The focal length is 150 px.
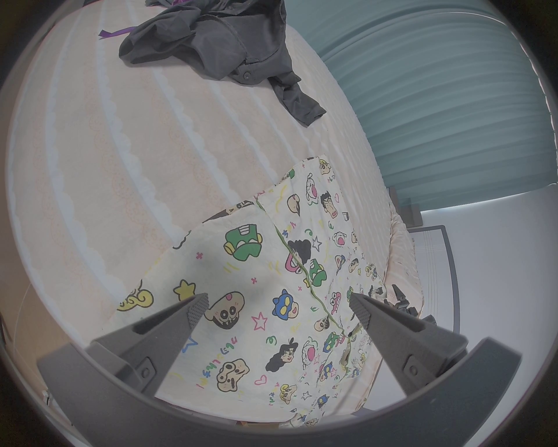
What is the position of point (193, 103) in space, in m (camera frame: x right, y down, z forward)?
(-0.113, -0.159, 0.150)

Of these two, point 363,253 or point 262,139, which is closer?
point 262,139

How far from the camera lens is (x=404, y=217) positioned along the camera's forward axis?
1281 mm

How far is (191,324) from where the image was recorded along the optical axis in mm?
70

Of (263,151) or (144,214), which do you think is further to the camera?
(263,151)

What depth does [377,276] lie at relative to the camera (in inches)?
18.50

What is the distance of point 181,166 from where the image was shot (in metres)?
0.139

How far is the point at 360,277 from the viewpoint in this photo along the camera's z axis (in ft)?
1.300

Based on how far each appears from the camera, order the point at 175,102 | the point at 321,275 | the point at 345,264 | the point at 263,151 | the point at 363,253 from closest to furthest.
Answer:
the point at 175,102
the point at 263,151
the point at 321,275
the point at 345,264
the point at 363,253

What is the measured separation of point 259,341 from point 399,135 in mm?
1621

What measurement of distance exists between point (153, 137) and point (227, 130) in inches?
3.83

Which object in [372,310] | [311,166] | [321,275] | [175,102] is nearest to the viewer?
[372,310]

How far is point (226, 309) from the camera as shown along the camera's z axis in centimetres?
14.9

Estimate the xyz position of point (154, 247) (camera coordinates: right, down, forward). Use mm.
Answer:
(-114, 22, 114)

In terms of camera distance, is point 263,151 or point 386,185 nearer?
point 263,151

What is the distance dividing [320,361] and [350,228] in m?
0.316

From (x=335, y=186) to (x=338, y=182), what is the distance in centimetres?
4.7

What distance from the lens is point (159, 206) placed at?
12.1 cm

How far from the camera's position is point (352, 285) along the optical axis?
13.99 inches

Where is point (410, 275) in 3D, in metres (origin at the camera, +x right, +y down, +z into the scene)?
(0.789, 0.306, 0.696)

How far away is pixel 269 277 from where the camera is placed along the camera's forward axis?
0.638 feet

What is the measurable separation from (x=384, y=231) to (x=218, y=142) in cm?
86.2

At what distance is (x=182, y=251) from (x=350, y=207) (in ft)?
1.376
